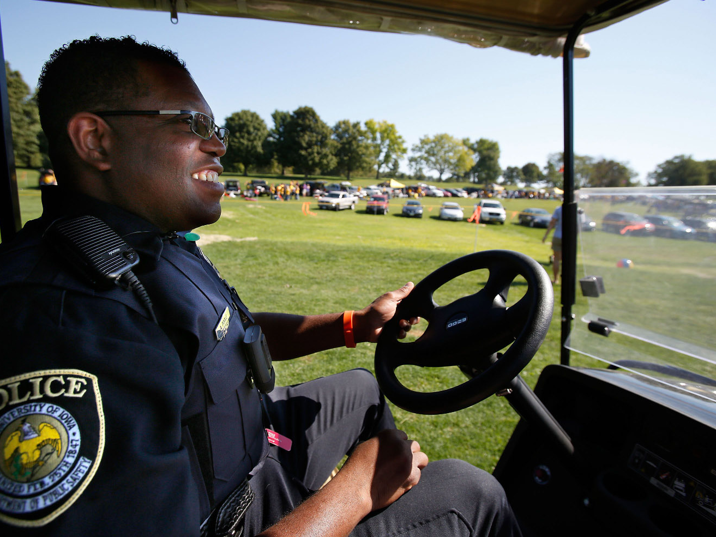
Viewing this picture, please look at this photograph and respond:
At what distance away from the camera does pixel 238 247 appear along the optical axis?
11298 millimetres

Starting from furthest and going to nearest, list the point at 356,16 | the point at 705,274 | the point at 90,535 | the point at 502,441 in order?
the point at 502,441, the point at 356,16, the point at 705,274, the point at 90,535

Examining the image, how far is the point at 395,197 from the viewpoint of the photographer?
49.0 meters

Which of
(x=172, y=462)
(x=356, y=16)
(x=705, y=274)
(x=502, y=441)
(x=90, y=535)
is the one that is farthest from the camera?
(x=502, y=441)

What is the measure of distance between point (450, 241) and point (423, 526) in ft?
54.1

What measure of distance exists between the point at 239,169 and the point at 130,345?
64.1 meters

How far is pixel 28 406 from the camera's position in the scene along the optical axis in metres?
0.66

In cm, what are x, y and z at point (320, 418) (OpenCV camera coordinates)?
(-15, 61, 169)

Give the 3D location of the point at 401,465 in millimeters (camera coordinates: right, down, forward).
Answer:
(123, 567, 1211)

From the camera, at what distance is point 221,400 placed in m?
1.03

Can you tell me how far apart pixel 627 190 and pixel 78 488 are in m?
1.99

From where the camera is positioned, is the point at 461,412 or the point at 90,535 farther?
the point at 461,412

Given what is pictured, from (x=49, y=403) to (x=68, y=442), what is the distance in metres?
0.07

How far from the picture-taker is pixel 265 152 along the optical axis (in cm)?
5882

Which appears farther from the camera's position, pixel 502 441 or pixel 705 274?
pixel 502 441

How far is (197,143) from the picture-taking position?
1233mm

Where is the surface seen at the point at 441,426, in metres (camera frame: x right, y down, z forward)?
(0.61, 1.15, 3.09)

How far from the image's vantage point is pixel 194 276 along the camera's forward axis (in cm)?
112

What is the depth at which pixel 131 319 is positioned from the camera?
0.86 metres

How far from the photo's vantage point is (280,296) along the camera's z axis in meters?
6.66

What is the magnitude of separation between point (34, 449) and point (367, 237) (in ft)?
53.4

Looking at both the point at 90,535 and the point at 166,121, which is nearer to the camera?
the point at 90,535

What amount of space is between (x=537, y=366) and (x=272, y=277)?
16.9 ft
